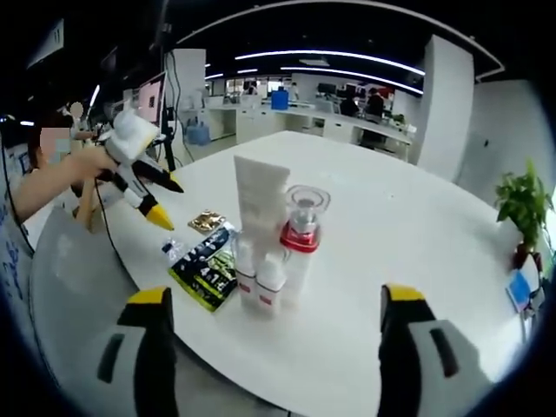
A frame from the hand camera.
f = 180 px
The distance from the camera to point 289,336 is 19 cm.
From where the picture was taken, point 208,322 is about 20 cm away.
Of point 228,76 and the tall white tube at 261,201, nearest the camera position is the tall white tube at 261,201.
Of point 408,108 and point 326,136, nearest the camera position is point 326,136.
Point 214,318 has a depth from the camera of 20 cm.
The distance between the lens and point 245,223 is 19 cm.
